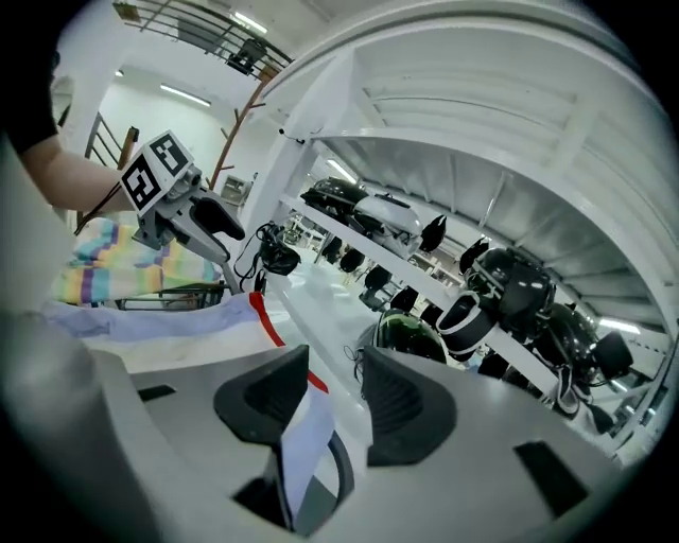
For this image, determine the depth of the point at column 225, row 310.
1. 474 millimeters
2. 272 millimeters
2
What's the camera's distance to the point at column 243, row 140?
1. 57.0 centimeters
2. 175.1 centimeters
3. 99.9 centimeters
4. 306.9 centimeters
4
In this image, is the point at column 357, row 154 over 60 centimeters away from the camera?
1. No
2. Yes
2
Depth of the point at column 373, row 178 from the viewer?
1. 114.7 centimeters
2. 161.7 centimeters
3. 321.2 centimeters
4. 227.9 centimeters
1
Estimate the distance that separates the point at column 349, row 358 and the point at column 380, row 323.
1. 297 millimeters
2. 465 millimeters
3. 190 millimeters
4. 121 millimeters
3
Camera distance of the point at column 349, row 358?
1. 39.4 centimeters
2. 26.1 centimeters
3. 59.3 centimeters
3
